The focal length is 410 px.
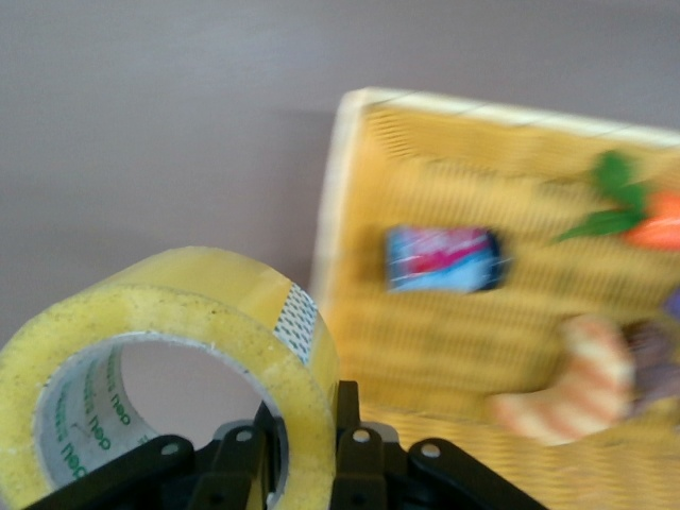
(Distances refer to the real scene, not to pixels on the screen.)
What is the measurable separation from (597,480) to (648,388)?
0.092m

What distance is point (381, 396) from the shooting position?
360mm

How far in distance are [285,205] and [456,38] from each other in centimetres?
17.3

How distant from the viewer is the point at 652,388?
1.037ft

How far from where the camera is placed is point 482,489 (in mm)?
94

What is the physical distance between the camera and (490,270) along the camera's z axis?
0.276 metres

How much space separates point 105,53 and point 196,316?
28.5 centimetres

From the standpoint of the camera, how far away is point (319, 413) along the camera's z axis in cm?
11.9

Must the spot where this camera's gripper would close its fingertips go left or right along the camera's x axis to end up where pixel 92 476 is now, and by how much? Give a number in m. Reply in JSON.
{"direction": "left", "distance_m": 0.050}

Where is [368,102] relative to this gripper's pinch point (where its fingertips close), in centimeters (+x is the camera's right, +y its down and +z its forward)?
(2.6, -15.0, 7.7)

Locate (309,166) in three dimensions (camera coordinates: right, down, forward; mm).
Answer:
(-25, -69, 313)

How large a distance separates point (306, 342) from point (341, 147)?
0.154 m

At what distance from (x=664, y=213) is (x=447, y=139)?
15.7 centimetres

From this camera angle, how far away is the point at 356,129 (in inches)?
9.62

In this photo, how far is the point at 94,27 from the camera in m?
0.294

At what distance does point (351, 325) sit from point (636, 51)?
288 millimetres

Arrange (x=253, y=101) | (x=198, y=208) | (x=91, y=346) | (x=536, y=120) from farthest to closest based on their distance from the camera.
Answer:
(x=198, y=208), (x=253, y=101), (x=536, y=120), (x=91, y=346)

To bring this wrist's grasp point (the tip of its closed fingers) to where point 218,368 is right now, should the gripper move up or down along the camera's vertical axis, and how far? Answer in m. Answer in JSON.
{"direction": "down", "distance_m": 0.038}

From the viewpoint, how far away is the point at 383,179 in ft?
0.994

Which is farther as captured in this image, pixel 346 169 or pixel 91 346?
pixel 346 169

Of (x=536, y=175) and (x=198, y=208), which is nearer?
(x=536, y=175)

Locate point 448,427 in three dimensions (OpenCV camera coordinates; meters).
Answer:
(0.093, 0.150, 0.359)

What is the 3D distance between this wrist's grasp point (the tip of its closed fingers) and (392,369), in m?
0.200

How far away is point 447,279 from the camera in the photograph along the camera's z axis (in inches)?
10.93

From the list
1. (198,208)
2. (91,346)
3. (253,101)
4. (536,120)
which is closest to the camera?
(91,346)

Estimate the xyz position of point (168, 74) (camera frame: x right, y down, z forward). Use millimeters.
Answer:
(-128, -134, 301)

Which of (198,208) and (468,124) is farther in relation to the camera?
(198,208)
